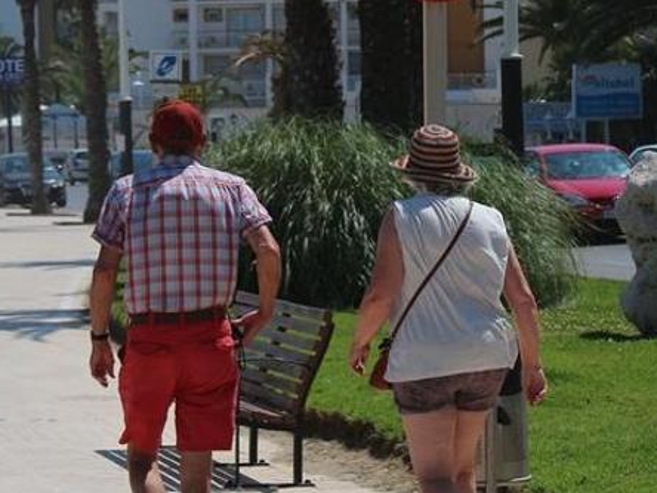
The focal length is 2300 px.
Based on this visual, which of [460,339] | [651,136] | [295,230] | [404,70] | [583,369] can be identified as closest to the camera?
[460,339]

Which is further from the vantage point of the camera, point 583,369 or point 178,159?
point 583,369

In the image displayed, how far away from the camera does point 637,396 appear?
12658mm

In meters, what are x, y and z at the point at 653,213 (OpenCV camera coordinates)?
(2.27, -0.23, 16.17)

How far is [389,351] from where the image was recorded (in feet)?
25.2

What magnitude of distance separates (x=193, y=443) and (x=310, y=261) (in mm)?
11084

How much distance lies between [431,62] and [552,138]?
5830cm

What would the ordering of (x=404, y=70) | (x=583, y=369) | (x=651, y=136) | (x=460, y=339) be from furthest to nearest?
(x=651, y=136) → (x=404, y=70) → (x=583, y=369) → (x=460, y=339)

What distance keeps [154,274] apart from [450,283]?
1.02 meters

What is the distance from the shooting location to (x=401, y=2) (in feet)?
74.1

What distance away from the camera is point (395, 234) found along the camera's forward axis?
7.65 meters

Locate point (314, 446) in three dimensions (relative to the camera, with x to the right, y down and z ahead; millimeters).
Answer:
(-77, 1100, 12660)

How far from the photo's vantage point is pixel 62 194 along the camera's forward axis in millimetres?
70847

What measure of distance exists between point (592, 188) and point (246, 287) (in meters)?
17.9

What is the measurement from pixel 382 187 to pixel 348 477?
8.05 metres

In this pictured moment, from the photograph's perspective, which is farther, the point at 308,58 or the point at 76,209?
the point at 76,209

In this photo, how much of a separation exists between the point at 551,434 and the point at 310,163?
853cm

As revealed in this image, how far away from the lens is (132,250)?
787cm

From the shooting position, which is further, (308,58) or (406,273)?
(308,58)

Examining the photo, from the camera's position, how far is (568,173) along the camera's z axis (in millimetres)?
36883

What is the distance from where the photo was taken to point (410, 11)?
23098mm

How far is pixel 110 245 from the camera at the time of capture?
7.99 metres

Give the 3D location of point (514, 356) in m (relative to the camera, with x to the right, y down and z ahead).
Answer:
(0.62, 0.36, 7.68)
